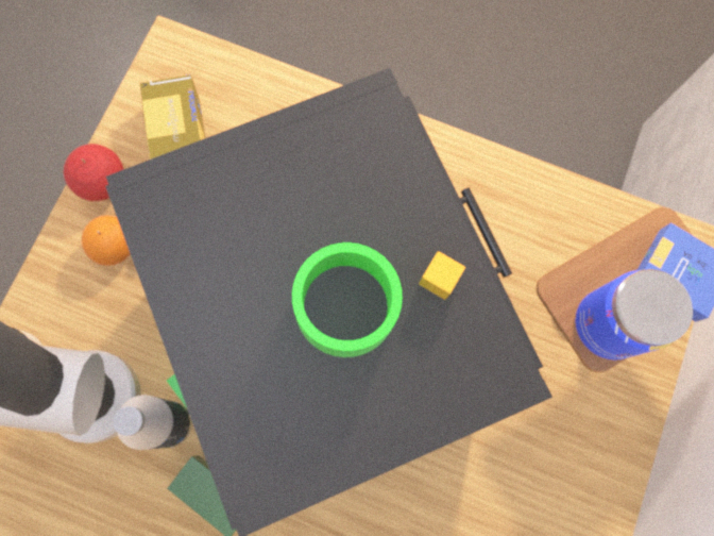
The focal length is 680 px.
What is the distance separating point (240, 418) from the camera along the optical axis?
0.587m

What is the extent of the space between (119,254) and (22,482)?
0.317 meters

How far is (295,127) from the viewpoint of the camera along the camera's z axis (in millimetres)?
655

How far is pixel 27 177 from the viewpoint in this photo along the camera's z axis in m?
1.919

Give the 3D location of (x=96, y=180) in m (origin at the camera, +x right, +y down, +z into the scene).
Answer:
(-0.348, -0.117, 0.897)

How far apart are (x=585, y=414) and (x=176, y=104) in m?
0.693

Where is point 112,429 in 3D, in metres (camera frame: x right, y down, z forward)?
(-0.310, 0.203, 0.850)

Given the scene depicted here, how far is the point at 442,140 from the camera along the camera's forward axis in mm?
1002

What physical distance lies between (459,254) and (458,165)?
39.1cm

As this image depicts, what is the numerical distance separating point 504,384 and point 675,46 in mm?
1886

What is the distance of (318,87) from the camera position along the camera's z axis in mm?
1015

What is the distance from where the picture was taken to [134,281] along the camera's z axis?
3.060 feet

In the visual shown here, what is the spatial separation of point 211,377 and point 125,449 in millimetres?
362

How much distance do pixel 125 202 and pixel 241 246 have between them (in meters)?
0.117

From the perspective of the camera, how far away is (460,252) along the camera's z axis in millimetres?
631

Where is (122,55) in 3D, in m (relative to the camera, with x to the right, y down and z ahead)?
(-0.704, -0.637, 2.023)

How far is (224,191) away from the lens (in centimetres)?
63.6

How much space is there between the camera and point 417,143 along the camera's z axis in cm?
65.6
